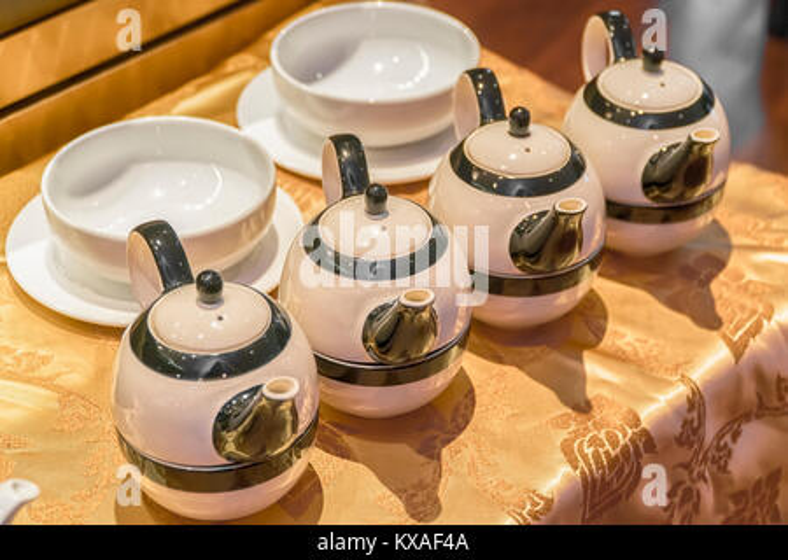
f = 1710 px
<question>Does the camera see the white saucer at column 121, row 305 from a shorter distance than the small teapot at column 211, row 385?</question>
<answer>No.</answer>
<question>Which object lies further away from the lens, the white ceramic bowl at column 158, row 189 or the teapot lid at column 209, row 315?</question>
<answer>The white ceramic bowl.</answer>
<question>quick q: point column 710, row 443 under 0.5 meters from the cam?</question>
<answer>No.</answer>
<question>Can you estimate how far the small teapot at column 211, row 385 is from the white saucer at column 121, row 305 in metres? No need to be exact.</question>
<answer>About 0.21 meters.</answer>
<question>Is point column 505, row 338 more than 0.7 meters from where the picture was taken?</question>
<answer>Yes.</answer>
